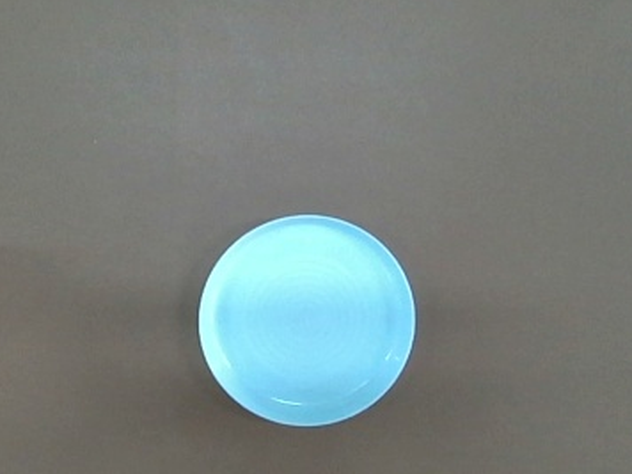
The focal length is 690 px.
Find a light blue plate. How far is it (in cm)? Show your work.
Location: (309, 300)
Edges: (199, 320), (414, 320)
Size in the image = 414 - 199 = 215 px
True size: about 18.4 cm
Distance from the camera = focal length * true size / size in the image = 690 * 18.4 / 215 = 59.1 cm
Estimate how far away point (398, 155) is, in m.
0.583
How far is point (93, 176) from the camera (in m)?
0.587
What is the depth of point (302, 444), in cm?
62.3
